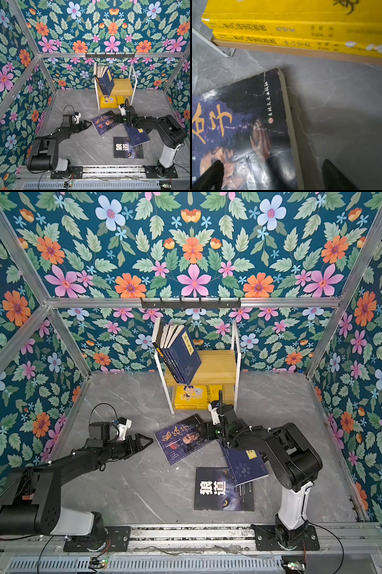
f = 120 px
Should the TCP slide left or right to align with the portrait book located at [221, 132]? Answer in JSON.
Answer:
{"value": "left"}
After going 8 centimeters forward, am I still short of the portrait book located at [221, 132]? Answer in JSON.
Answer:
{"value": false}
